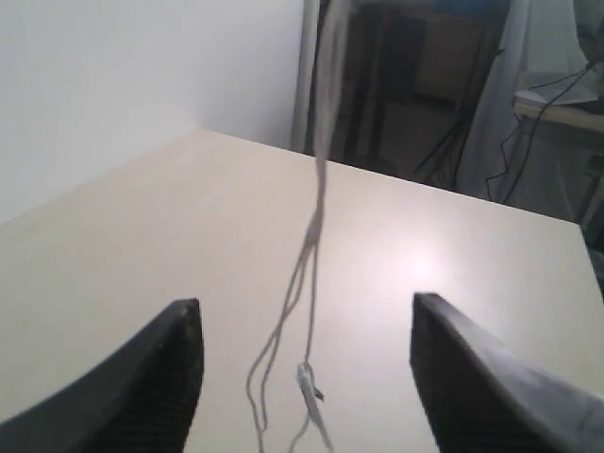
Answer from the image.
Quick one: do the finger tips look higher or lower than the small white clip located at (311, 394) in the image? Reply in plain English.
In the image, the finger tips appear higher than the small white clip located at (311, 394).
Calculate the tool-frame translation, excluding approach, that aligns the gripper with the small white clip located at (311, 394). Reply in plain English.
The in-plane displacement from the gripper axis to the small white clip located at (311, 394) amounts to 0.3 in to the right and 9.0 in down.
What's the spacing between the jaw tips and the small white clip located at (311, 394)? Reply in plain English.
Right now, the small white clip located at (311, 394) is 12.8 in from the gripper tips.
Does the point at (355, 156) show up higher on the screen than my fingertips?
Yes.
